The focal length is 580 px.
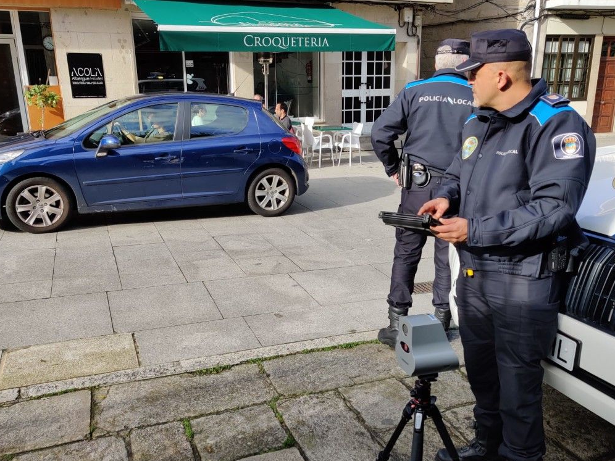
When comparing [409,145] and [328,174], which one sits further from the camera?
[328,174]

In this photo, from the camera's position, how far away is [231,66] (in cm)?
1323

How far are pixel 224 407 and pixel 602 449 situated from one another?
198cm

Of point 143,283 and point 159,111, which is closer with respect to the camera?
point 143,283

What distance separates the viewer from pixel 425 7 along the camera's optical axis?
1484cm

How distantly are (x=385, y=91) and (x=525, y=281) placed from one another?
13.9 meters

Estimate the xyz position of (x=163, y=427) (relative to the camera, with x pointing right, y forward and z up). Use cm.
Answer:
(-75, 303, -103)

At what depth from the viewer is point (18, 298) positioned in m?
4.83

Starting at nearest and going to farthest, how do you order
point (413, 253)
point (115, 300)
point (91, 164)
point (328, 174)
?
point (413, 253) < point (115, 300) < point (91, 164) < point (328, 174)

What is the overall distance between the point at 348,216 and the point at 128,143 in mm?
2989

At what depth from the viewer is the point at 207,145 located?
7184mm

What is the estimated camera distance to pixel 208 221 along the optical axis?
7.54 m

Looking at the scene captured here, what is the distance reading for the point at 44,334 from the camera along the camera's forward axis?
4165mm

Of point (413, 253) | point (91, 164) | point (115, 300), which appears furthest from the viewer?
point (91, 164)

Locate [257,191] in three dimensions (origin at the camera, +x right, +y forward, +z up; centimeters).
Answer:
(-66, 762, 52)

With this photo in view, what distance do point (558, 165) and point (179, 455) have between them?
216 centimetres

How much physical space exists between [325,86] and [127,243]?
918cm

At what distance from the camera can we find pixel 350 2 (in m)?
13.9

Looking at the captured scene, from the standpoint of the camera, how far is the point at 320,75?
570 inches

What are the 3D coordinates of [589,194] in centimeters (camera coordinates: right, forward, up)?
(143, 288, 18)

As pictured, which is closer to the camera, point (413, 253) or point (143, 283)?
point (413, 253)

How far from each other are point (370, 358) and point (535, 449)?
5.30 feet

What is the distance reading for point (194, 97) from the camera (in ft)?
24.0
